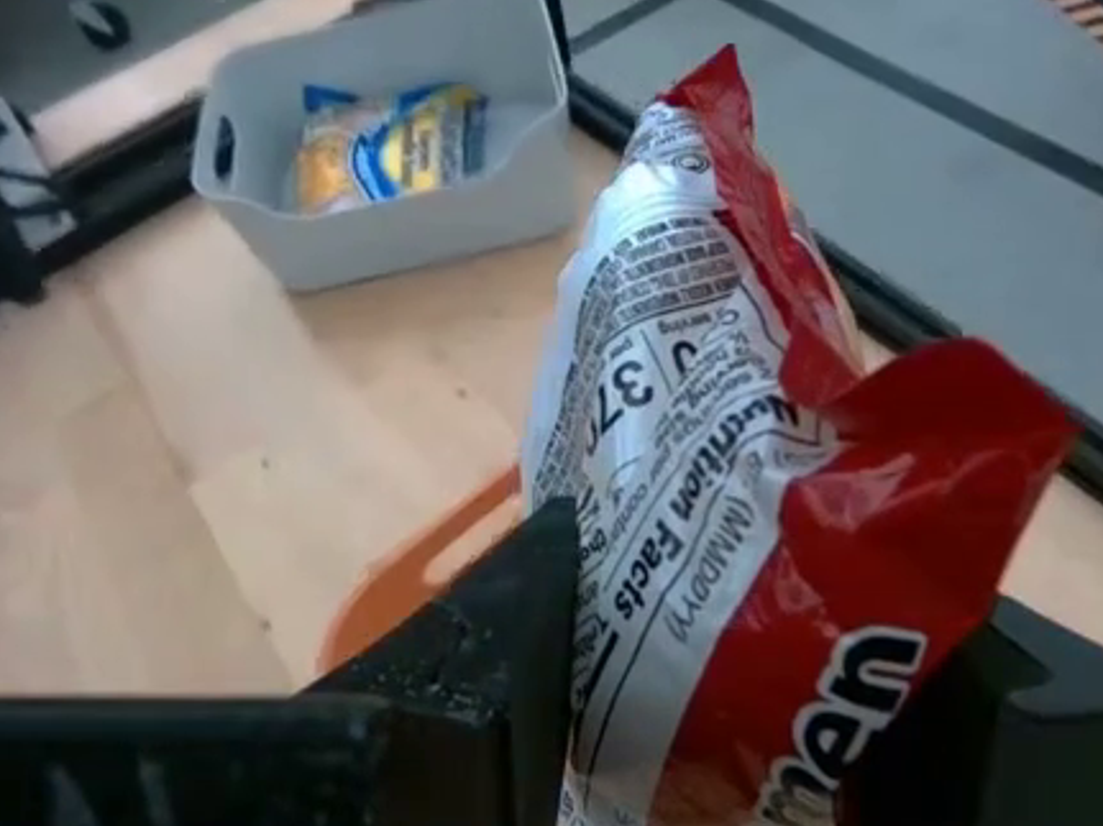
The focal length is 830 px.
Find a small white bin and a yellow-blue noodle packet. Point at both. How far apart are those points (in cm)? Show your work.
Small white bin: pixel (467, 37), depth: about 48.7 cm
Yellow-blue noodle packet: pixel (385, 149), depth: about 47.9 cm
Difference in the image plane: about 8.3 cm
Depth difference = 48.7 - 47.9 = 0.8 cm
Distance = sqrt(difference in the image plane^2 + depth difference^2) = sqrt(8.3^2 + 0.8^2) = 8.3 cm
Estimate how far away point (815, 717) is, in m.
0.071
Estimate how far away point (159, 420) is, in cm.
43.0
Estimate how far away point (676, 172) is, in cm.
10.1
